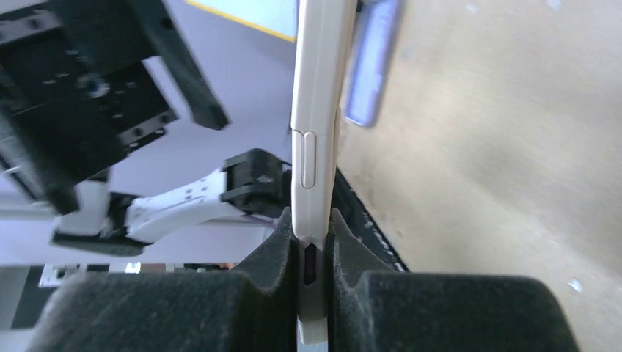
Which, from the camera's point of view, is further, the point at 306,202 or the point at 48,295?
the point at 48,295

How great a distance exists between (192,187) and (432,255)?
0.344 metres

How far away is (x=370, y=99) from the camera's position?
1.284ft

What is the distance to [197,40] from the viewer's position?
61.1 cm

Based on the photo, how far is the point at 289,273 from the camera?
0.243 feet

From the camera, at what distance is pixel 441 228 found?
0.874 ft

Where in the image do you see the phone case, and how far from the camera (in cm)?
(370, 66), 39.6 cm

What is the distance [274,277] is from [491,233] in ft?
0.653

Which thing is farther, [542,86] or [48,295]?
[48,295]

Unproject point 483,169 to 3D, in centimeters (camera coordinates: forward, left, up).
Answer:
(23.1, -12.1, 0.9)

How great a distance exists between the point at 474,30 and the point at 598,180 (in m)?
0.145

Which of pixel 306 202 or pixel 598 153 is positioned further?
pixel 598 153

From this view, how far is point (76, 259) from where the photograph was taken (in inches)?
37.34

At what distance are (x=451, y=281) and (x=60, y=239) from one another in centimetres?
57.3

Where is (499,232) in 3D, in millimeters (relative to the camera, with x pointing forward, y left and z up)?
(214, -123, -35)

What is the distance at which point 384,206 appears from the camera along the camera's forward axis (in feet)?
1.154

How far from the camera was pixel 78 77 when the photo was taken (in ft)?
0.647

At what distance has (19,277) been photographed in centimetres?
103.7
